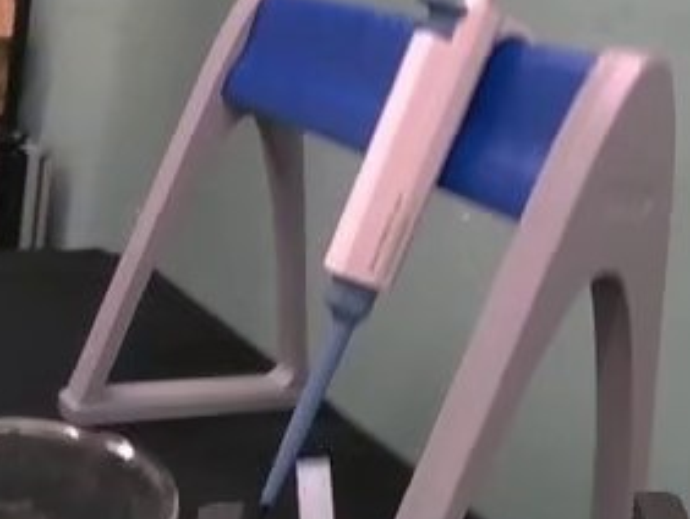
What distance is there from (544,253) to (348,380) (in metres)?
0.773

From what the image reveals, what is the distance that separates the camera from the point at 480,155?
381 millimetres

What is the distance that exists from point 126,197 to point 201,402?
100.0 centimetres

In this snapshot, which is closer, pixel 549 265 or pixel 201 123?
pixel 549 265

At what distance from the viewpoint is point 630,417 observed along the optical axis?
0.391 metres

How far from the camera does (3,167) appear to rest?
125.1cm

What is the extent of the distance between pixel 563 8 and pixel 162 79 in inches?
30.48

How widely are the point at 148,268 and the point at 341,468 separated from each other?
166 millimetres

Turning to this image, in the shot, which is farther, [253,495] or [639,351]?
[253,495]

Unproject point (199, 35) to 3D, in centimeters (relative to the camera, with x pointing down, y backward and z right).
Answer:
(-31.9, -136.1, -20.6)

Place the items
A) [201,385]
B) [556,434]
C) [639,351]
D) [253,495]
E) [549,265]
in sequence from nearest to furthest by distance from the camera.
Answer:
[549,265]
[639,351]
[253,495]
[201,385]
[556,434]

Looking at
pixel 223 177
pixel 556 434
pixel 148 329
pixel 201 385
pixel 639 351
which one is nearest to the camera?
pixel 639 351

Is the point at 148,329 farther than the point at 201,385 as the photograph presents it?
Yes

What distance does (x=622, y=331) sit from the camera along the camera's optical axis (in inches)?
14.81

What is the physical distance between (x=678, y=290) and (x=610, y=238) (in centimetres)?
45.0

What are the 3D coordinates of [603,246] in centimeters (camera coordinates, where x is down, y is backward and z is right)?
(-0.5, -34.6, 9.3)

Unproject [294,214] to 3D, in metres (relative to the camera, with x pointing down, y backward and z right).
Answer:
(-0.029, -0.616, -0.031)

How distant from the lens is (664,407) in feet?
2.555

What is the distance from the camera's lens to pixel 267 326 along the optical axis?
1.241m

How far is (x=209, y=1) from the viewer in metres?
1.339

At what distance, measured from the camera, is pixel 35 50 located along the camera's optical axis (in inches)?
73.58

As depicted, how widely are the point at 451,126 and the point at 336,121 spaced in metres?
0.099

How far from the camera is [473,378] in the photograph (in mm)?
347
